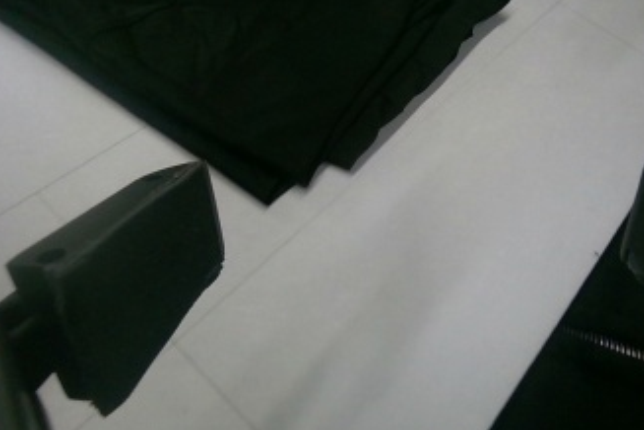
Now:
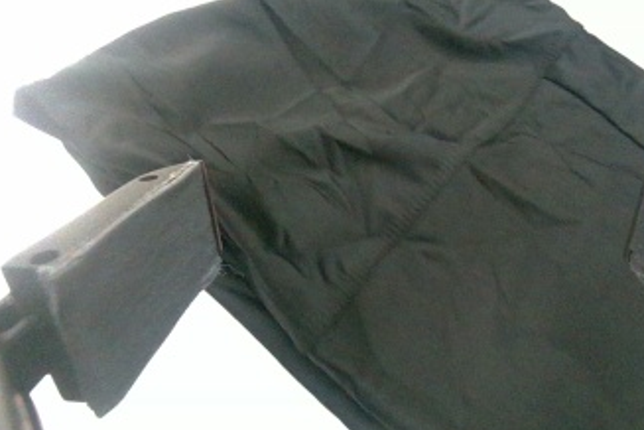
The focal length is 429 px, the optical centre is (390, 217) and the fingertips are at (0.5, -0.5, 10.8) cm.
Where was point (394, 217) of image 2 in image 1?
out of view
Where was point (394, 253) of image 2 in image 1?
[169, 13]
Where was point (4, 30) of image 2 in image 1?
out of view
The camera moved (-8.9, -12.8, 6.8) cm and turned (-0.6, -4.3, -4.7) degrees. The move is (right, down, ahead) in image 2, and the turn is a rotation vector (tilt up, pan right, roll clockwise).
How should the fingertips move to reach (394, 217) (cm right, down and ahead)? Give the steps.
Same point in image 1: out of view, so can't triangulate
Estimated depth: about 16.0 cm
Right of the camera = (x - centre x) * depth / focal length = (394 - 390) * 16.0 / 429 = 0.1 cm
Down from the camera = (y - centre y) * depth / focal length = (217 - 217) * 16.0 / 429 = 0.0 cm
Offset = (right, down, depth) - fingertips = (0.1, 0.0, 16.0) - (0.5, -0.5, 10.8) = (-0.4, 0.5, 5.2) cm
Between the fingers? no
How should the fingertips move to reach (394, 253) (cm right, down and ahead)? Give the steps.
Same point in image 1: (169, 13)
Lens distortion: small
Without the rotation = (169, 13) rotated by (0.6, 4.3, 4.7) degrees = (224, -1)
Parallax in y = -1 - 253 = -254 px
Pixels from centre = -1 - 217 = -218 px
Depth = (focal length * move down - pixels from centre * move ahead) / parallax = (429 * (-12.8) - (-218) * 6.8) / (-254) = (-5491.2 - (-1482.4)) / (-254) = -4008.8 / (-254) = 15.8 cm
Right of the camera = (x - centre x) * depth / focal length = (394 - 390) * 15.8 / 429 = 0.1 cm
Down from the camera = (y - centre y) * depth / focal length = (253 - 217) * 15.8 / 429 = 1.3 cm
Offset = (right, down, depth) - fingertips = (0.1, 1.3, 15.8) - (0.5, -0.5, 10.8) = (-0.4, 1.8, 5.0) cm
Between the fingers? no
